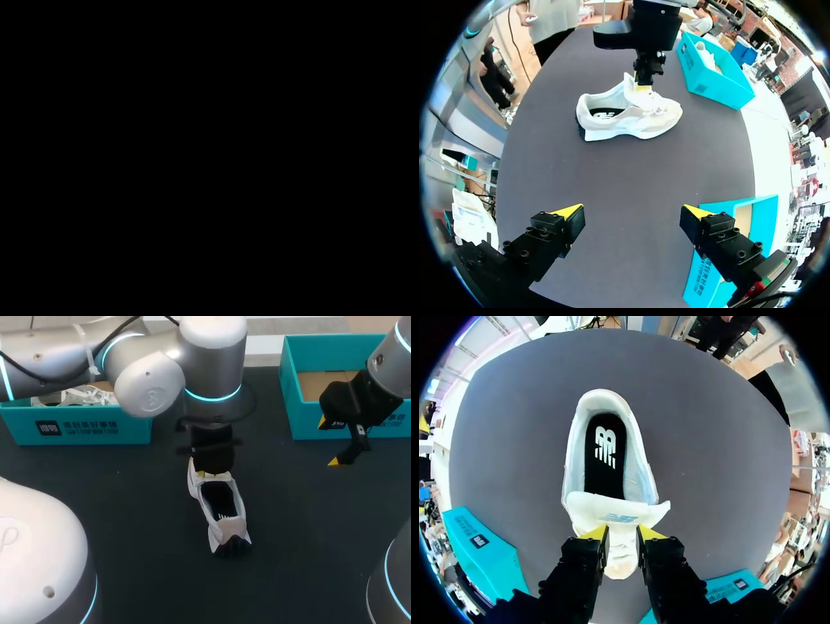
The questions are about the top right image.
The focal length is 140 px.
The camera depth at the sneaker at (630, 118) is 28.9 centimeters.
The camera depth at the spot at pixel (686, 224) is 9.9 centimeters.
The camera depth at the spot at pixel (713, 112) is 44.7 centimeters.
The camera depth at the spot at pixel (694, 175) is 36.4 centimeters.
The camera depth at the spot at pixel (612, 42) is 12.6 centimeters.
The camera depth at the spot at pixel (706, 240) is 6.3 centimeters.
Along the camera's viewing axis, the spot at pixel (688, 184) is 35.5 centimeters out.
